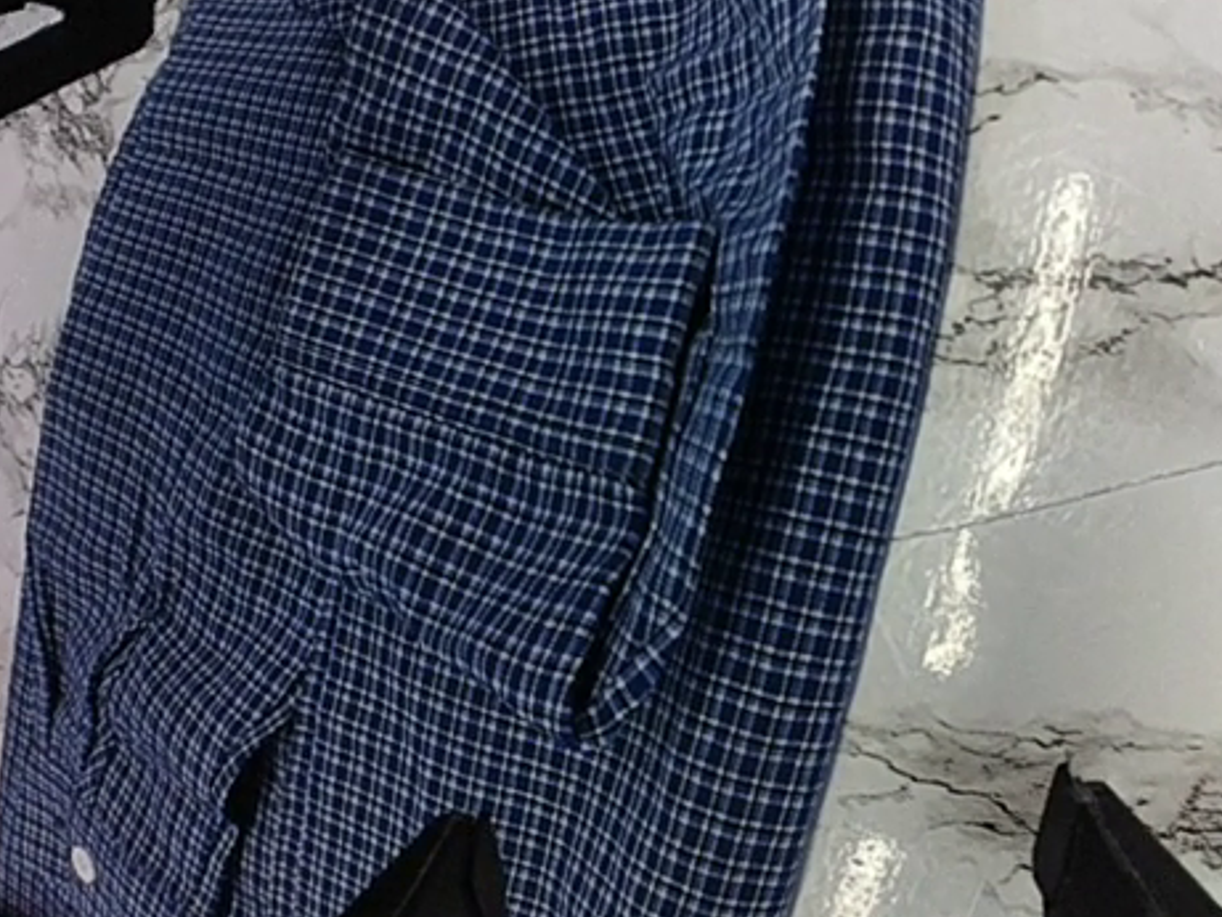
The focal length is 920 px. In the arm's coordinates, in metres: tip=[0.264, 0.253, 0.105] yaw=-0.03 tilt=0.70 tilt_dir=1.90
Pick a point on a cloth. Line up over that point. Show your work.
Cloth: at (486, 390)
Spot straight below the gripper: (874, 724)
Gap right in the image: about -0.073 m
Gap up in the image: about 0.071 m
Image right, in the arm's axes = (cos(yaw), sin(yaw)) = (cos(-0.03), sin(-0.03)) = (1.000, -0.030)
Image up, in the arm's axes = (-sin(yaw), cos(yaw)) = (0.030, 1.000)
Move = gap right * image right + gap up * image up = -0.073 * (1.000, -0.030) + 0.071 * (0.030, 1.000) = (-0.071, 0.073) m
New position = tip + move = (0.264, 0.253) + (-0.071, 0.073) = (0.193, 0.326) m
Length of the move = sqrt((-0.071)^2 + 0.073^2) = 0.102 m
Lined up already (within 0.02 m)? 0.102 >= 0.02, so no
